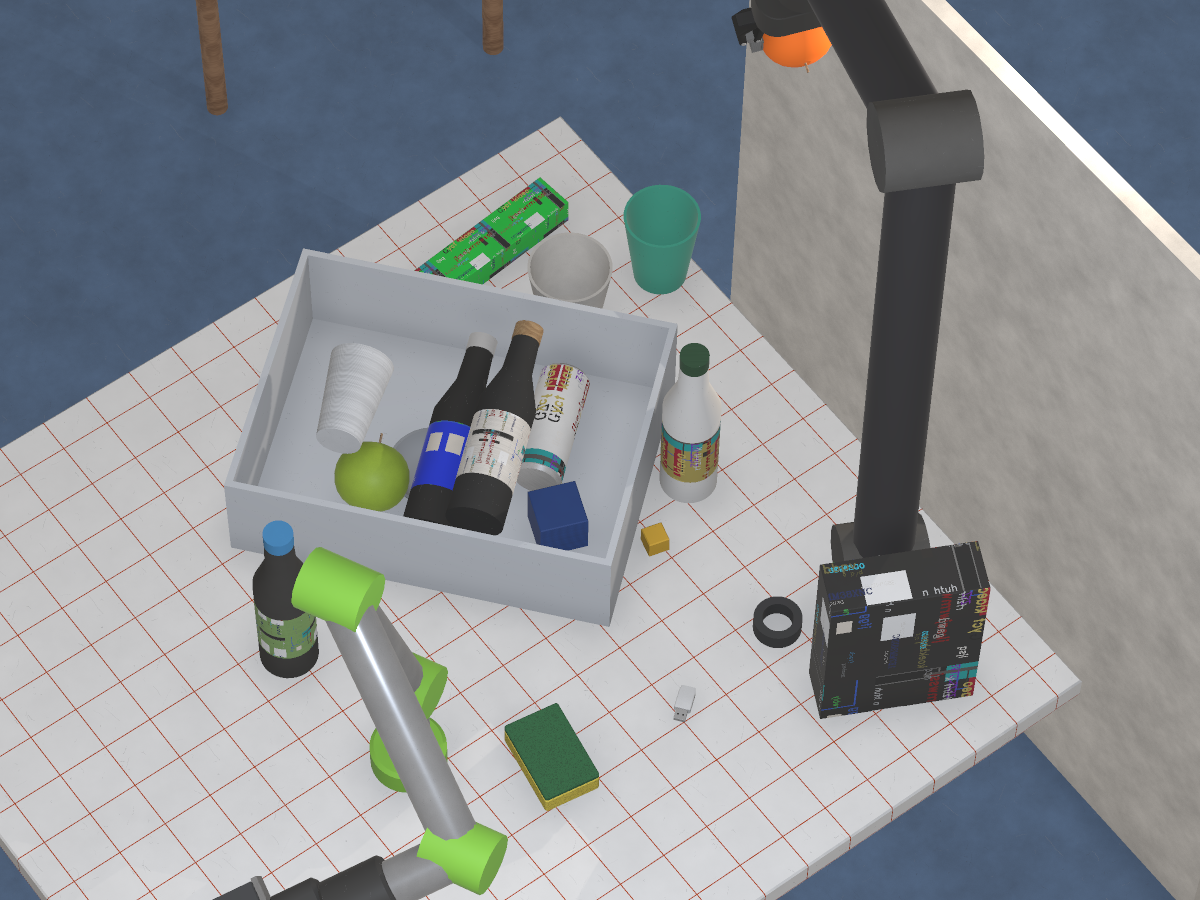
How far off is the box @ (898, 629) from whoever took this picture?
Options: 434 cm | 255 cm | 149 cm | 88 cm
434 cm
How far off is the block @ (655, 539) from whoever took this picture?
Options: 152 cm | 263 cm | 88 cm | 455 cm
455 cm
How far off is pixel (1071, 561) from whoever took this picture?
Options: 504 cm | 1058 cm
504 cm
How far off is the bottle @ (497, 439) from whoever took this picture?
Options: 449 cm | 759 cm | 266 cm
449 cm
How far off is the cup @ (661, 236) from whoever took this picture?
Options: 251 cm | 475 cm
475 cm
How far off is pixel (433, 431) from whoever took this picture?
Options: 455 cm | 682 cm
455 cm
